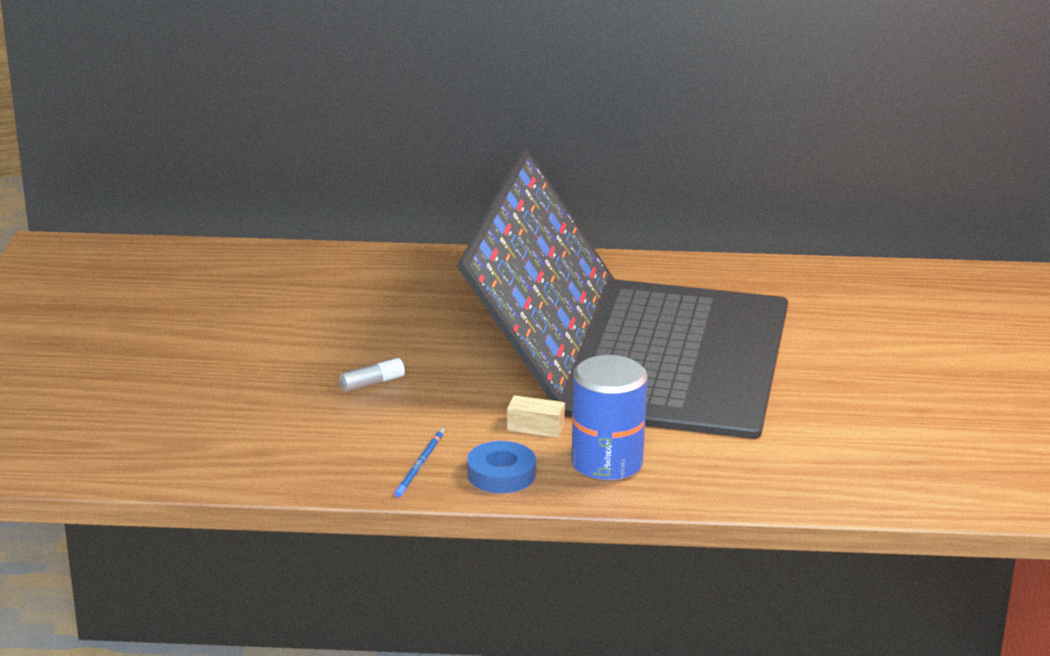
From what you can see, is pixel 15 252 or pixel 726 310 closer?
pixel 726 310

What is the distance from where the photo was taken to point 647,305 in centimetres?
227.3

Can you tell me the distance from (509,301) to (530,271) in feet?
0.29

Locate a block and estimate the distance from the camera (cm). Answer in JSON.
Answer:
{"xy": [536, 416], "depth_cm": 202.6}

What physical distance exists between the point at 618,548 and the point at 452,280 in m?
0.58

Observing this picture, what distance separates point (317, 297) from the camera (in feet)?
7.58

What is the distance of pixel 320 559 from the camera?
2.78 meters

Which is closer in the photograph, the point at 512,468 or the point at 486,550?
the point at 512,468

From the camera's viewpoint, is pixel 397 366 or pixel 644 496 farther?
pixel 397 366

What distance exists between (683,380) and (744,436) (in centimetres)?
11.7

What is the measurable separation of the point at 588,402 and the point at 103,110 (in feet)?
2.91

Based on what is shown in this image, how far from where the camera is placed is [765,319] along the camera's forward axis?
2.25 metres

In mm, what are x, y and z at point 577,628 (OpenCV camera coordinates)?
(76, 438, 2813)

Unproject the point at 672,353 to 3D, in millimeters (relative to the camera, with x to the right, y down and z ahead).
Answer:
(165, 28, 2170)

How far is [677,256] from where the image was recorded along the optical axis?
242.0cm

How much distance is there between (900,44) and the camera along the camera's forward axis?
2.37m

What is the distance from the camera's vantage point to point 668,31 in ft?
7.81

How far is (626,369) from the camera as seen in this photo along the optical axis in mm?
1937
